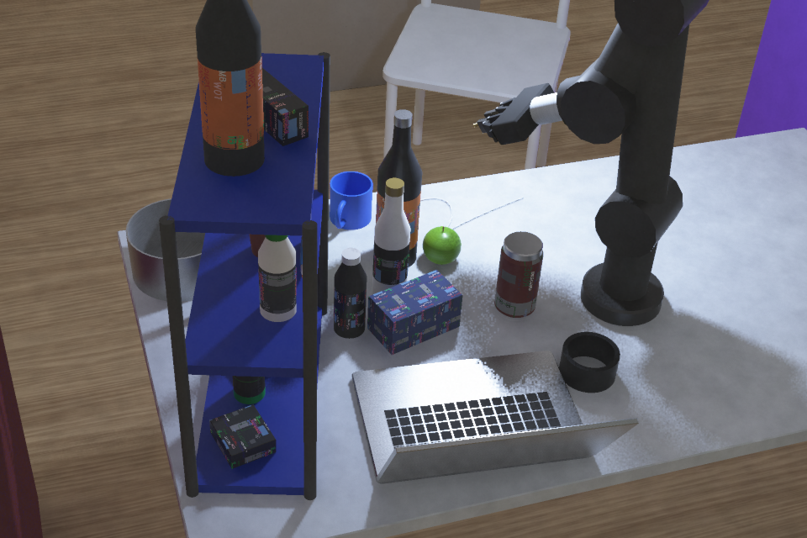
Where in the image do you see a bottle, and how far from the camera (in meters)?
[277,278], 1.631 meters

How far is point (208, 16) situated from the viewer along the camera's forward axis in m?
1.408

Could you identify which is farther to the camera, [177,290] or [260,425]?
[260,425]

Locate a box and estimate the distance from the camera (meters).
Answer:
(242, 436), 1.796 meters

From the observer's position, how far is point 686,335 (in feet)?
6.828

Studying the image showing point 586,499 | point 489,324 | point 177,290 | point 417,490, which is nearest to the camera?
point 177,290

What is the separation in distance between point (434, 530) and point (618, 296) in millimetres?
774

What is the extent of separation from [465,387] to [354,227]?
0.452 m

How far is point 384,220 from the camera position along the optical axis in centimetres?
201.6

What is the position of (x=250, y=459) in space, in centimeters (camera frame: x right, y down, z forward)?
(-22.3, 27.8, 179.4)

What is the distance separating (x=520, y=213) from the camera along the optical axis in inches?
91.56

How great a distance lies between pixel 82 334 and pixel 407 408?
4.427 ft

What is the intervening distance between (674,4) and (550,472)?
703mm

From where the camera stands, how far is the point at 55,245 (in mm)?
3254

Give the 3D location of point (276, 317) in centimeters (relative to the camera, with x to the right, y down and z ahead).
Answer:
(-17.3, 6.6, 167.5)

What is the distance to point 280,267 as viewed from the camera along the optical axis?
1.620 m

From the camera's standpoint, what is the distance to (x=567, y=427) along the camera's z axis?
164.6 centimetres

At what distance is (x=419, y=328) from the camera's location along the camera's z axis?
2010mm

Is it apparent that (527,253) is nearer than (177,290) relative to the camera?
No
